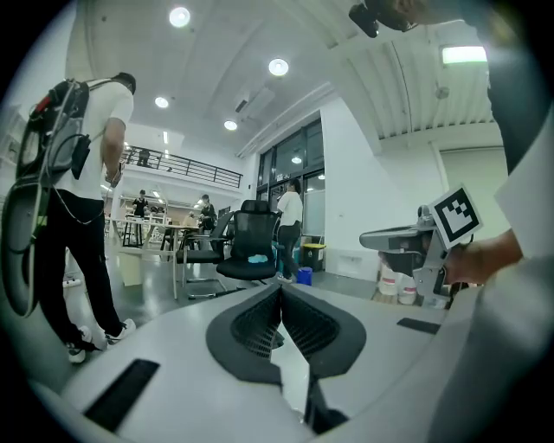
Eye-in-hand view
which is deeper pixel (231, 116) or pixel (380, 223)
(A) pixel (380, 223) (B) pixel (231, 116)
B
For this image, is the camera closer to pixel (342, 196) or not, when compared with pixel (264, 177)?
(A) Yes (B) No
A
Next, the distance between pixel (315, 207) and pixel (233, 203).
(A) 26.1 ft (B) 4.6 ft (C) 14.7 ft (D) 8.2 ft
C
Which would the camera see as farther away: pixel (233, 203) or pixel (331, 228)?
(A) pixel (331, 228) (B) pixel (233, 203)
B
